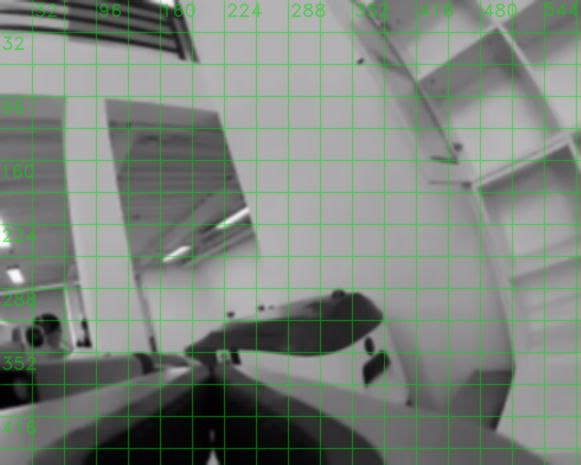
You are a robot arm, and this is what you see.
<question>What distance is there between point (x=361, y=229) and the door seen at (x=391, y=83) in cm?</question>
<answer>roughly 71 cm</answer>
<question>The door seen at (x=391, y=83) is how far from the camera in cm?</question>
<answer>roughly 65 cm</answer>
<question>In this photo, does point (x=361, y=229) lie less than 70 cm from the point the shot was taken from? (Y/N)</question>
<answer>N</answer>
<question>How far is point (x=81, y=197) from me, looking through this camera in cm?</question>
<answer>roughly 112 cm</answer>
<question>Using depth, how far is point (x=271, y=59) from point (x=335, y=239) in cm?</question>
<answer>roughly 101 cm</answer>
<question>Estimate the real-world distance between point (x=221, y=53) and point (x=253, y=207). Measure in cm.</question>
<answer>roughly 107 cm</answer>
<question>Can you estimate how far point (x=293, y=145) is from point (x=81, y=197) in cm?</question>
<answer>roughly 105 cm</answer>
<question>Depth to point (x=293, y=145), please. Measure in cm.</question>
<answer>roughly 149 cm</answer>
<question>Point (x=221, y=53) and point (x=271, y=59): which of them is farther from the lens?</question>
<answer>point (x=221, y=53)</answer>
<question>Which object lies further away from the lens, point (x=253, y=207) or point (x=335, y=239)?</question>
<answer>point (x=253, y=207)</answer>
